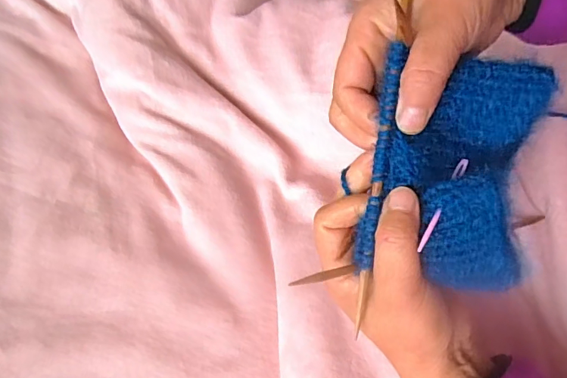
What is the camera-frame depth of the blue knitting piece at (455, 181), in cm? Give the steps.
Edge pixels: (478, 57), (436, 284)
Actual span across the line of sight: about 11.8 cm
Span in the image = sqrt((478 - 436)^2 + (284 - 57)^2) = 231 px
Focal length: about 450 px
Distance from the camera = focal length * actual span / span in the image = 450 * 11.8 / 231 = 23.0 cm
